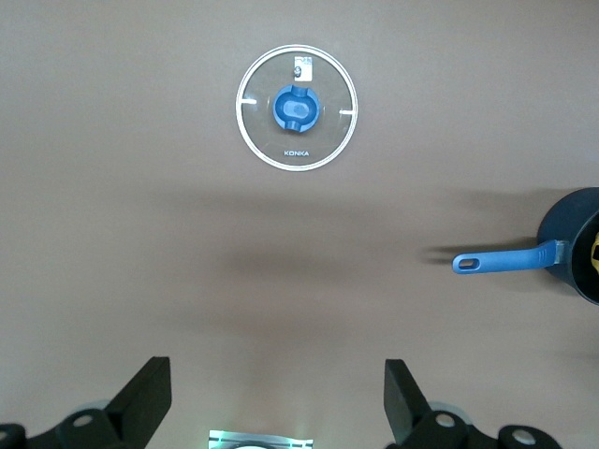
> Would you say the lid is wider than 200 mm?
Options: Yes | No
No
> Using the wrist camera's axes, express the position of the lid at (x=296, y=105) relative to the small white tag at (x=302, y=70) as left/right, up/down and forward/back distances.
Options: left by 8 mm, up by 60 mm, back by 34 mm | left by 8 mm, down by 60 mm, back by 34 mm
left by 8 mm, down by 60 mm, back by 34 mm
